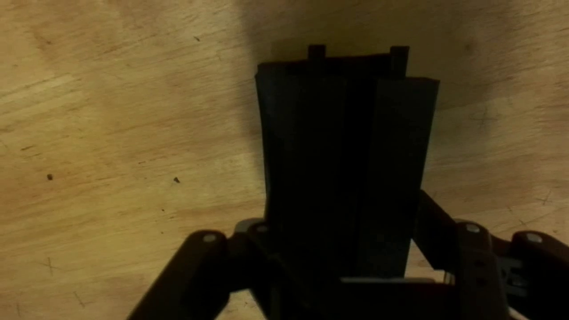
The spot at column 54, row 104 closer than 520 mm to the lens?
[A] No
[B] Yes
Answer: B
How far from the camera would you say the spot at column 191, row 145 is?
[A] 217 mm
[B] 475 mm
[C] 2283 mm
[D] 1042 mm
Answer: A
What's farther from the viewpoint: the spot at column 180, row 258 or the spot at column 429, row 191?
[A] the spot at column 429, row 191
[B] the spot at column 180, row 258
Answer: A
Check which of the spot at column 383, row 259 and the spot at column 104, row 86 is farther from the camera.
[A] the spot at column 104, row 86
[B] the spot at column 383, row 259
Answer: A
Along the viewing direction, how far away is the spot at column 534, row 178?
[A] 100 mm
[B] 209 mm
Answer: B
dist the spot at column 383, row 259 to the spot at column 534, row 178?
[A] 27 mm
[B] 130 mm
[C] 282 mm
[D] 60 mm
Answer: B
Kindly provide the distance between the spot at column 54, row 104 and the spot at column 191, row 145.
[A] 22 mm
[B] 188 mm
[C] 92 mm
[D] 45 mm
Answer: C
